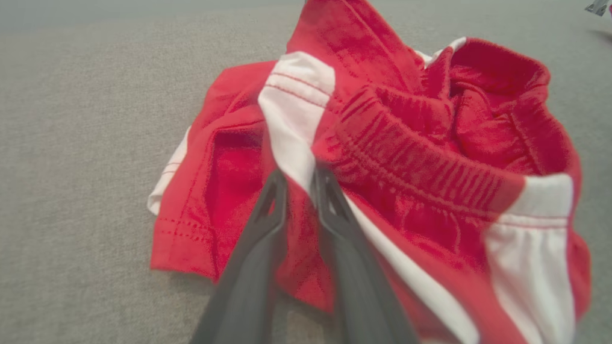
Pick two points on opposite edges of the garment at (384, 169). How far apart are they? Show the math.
Physical size ≈ 16.0 cm
Opposite edges: (201, 110), (573, 230)
Size in the image = √((573 - 201)² + (230 - 110)²) = 391 px
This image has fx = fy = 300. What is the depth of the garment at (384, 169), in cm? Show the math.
Depth = focal length · physical size / size in the image = 300 · 16.0 / 391 = 12.3 cm
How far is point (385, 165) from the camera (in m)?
0.093
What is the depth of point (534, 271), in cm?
8.6
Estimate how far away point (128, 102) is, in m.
0.182
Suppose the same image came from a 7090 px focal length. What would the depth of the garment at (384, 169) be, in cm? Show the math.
Depth = focal length · physical size / size in the image = 7090 · 16.0 / 391 = 290.1 cm
